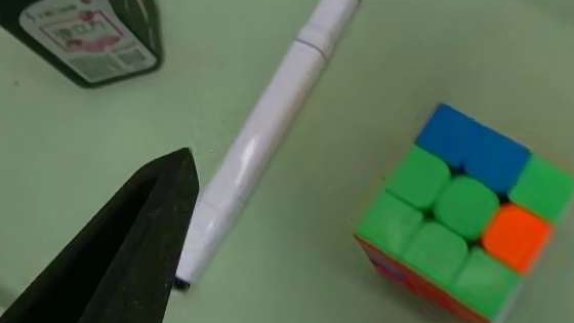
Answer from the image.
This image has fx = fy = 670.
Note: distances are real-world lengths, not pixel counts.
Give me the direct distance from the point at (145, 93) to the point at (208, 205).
About 7.2 centimeters.

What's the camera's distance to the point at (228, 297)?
About 27.9 centimeters.

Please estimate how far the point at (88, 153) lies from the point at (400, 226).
About 16.5 centimeters.

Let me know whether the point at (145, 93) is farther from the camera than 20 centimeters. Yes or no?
Yes.

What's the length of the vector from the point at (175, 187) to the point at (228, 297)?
About 17.5 centimeters.

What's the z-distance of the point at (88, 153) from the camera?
About 31.8 centimeters.

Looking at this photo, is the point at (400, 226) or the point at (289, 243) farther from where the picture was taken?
The point at (289, 243).

